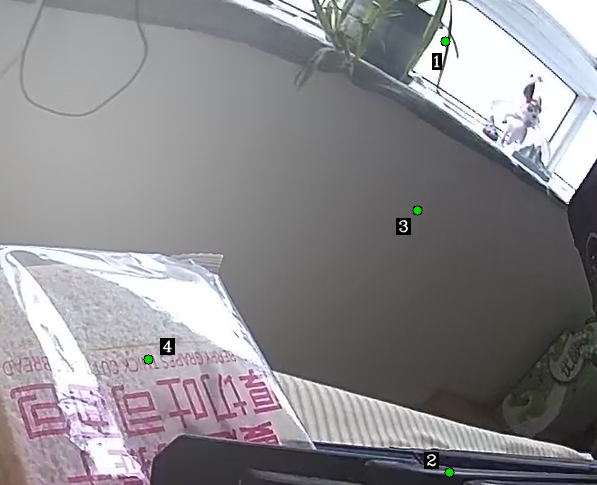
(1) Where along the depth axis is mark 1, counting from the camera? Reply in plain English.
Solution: It's 73.3 centimeters away.
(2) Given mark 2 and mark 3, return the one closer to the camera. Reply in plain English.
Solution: It looks like mark 2 is nearer.
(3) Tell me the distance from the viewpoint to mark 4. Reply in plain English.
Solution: I'd say 12.9 centimeters.
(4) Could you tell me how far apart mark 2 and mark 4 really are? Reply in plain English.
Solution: ~7.8 centimeters
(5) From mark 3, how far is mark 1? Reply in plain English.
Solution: I'd say 24.7 centimeters.
